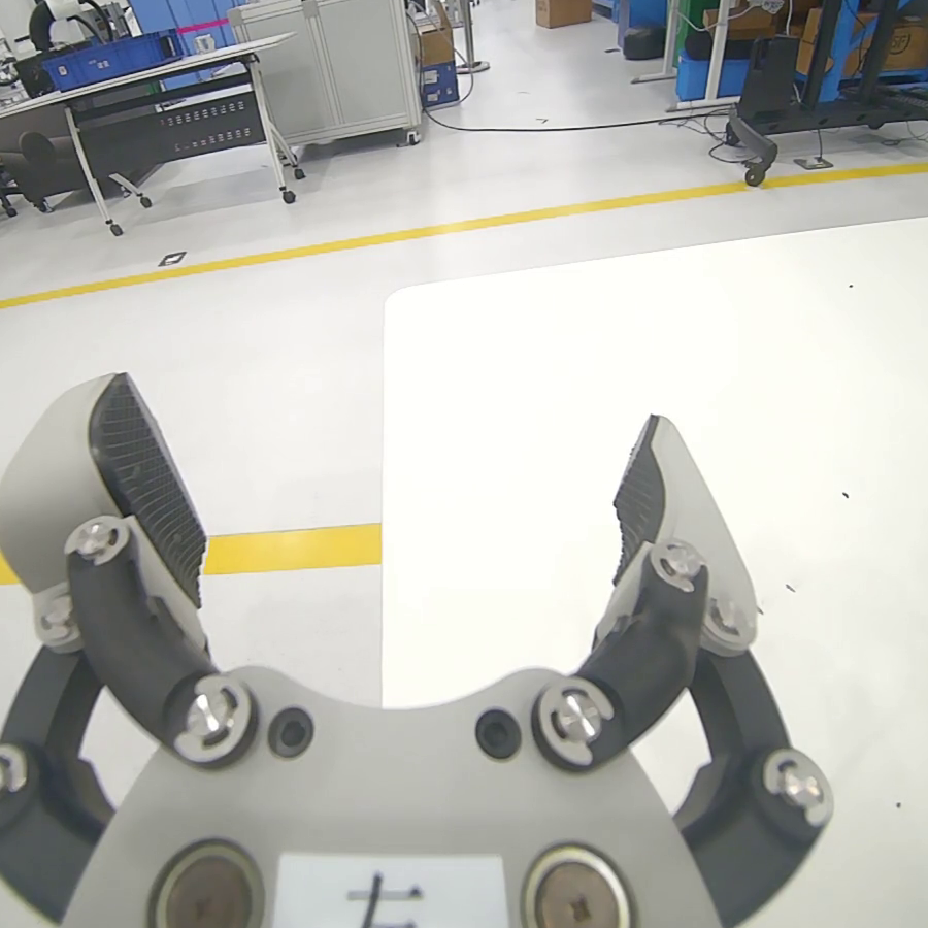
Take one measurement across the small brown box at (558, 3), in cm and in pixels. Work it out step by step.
True size: about 54.0 cm
Opposite edges: (536, 5), (591, 2)
Size in pixels = sqrt((591 - 536)^2 + (5 - 2)^2) = 55 px
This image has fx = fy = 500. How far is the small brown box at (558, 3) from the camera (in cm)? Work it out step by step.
Depth = focal length * true size / size in pixels = 500 * 54.0 / 55 = 490.9 cm
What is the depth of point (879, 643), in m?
0.230
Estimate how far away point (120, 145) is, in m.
2.523
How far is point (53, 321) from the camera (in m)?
2.116
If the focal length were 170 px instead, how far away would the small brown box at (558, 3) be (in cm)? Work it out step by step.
Depth = focal length * true size / size in pixels = 170 * 54.0 / 55 = 166.9 cm
